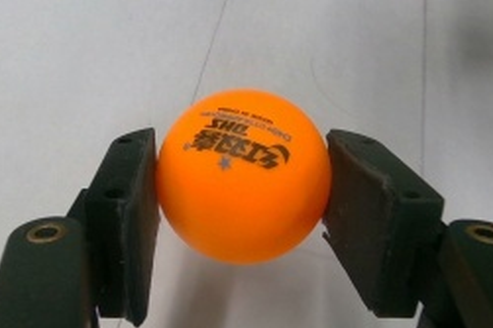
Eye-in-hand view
The ping-pong ball is approximately 3.6 cm in width.
The ping-pong ball has a depth from the camera of 7.5 cm.
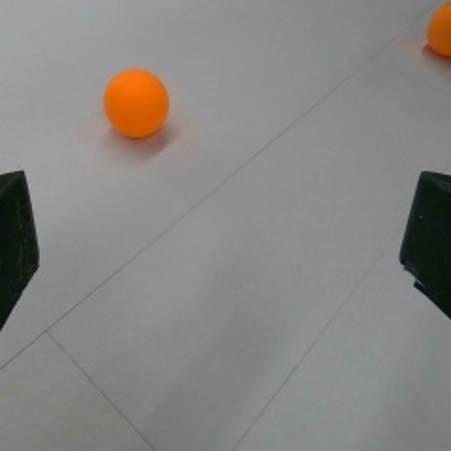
The orange ball located at (136, 96) is approximately 3.8 cm in width.
The orange ball located at (136, 96) has a depth from the camera of 23.3 cm.
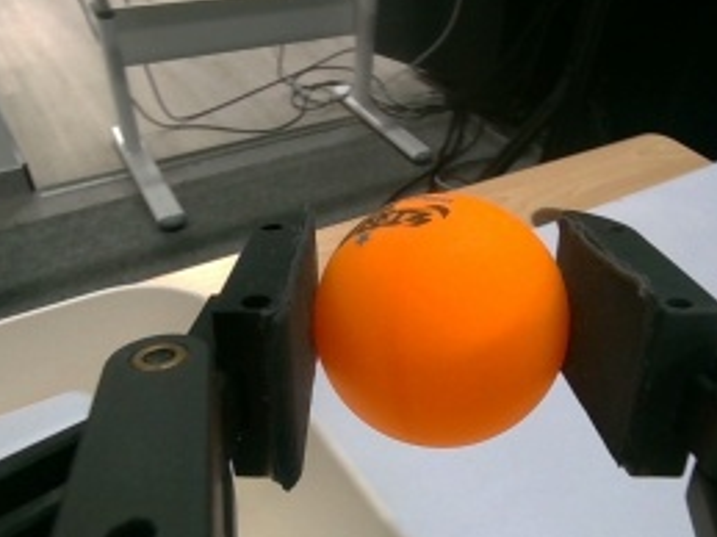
The ping-pong ball has a depth from the camera of 9.6 cm.
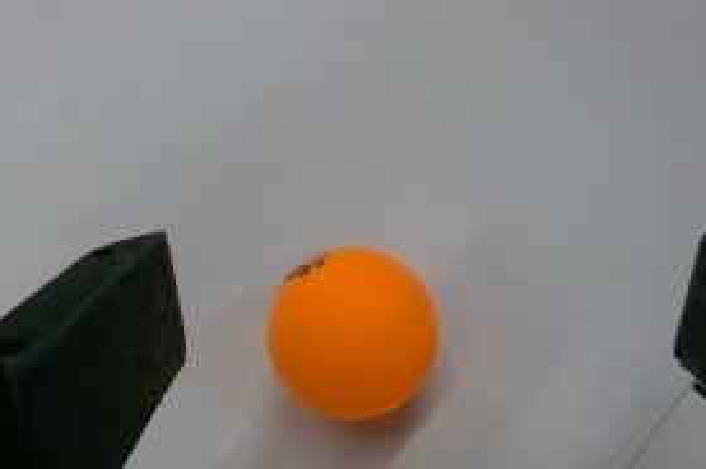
The ping-pong ball has a depth from the camera of 11.4 cm.
